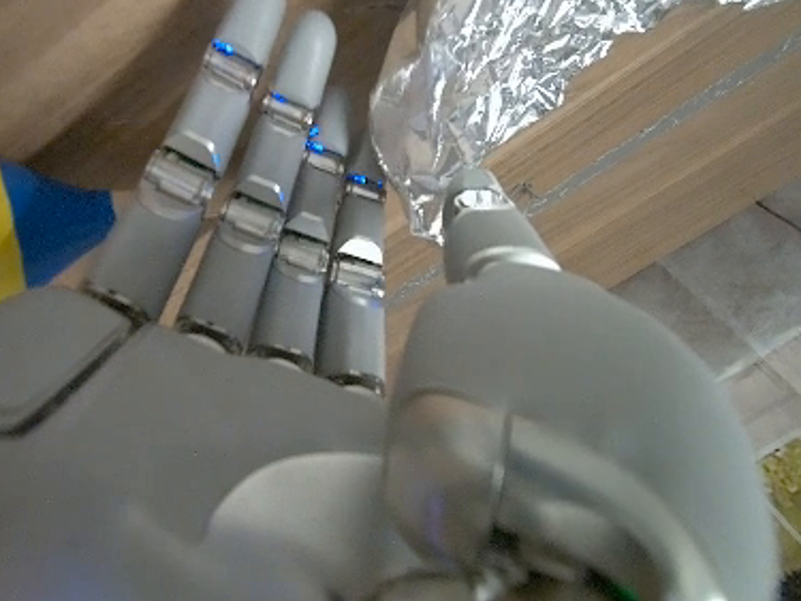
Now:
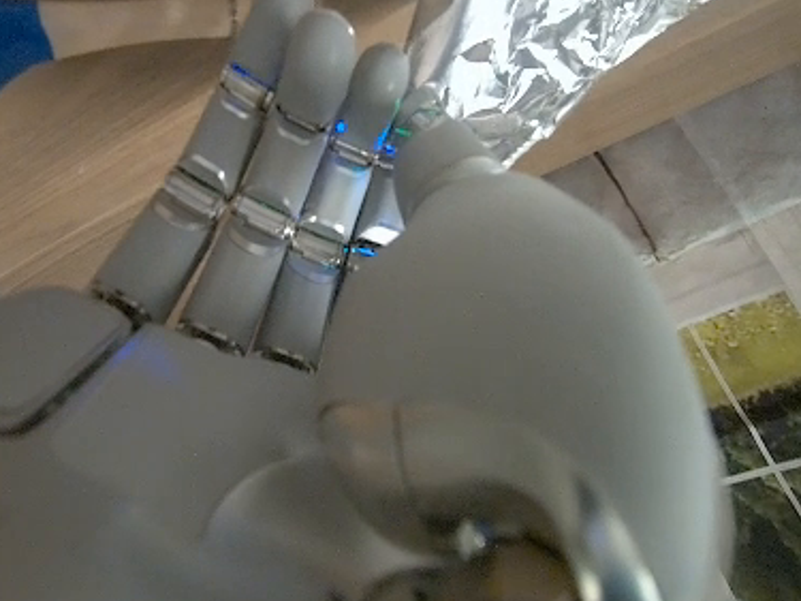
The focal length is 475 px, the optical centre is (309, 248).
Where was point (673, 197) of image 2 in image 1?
[680, 336]
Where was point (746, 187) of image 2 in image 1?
[747, 319]
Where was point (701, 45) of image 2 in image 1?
[666, 196]
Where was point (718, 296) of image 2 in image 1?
[758, 434]
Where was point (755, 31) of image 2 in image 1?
[708, 181]
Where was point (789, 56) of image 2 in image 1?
[743, 200]
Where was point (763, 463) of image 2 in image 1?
out of view
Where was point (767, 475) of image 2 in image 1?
out of view
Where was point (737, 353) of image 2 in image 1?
out of view
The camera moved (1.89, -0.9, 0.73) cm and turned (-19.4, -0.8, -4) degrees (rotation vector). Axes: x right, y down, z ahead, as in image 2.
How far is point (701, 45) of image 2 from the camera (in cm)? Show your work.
Same point in image 1: (666, 196)
Lens distortion: small, but non-square pixels can throw off triangulation
Estimated depth ≈ 35.8 cm
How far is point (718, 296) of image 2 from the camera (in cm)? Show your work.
Same point in image 1: (758, 434)
Lens distortion: small, but non-square pixels can throw off triangulation
Estimated depth ≈ 44.7 cm
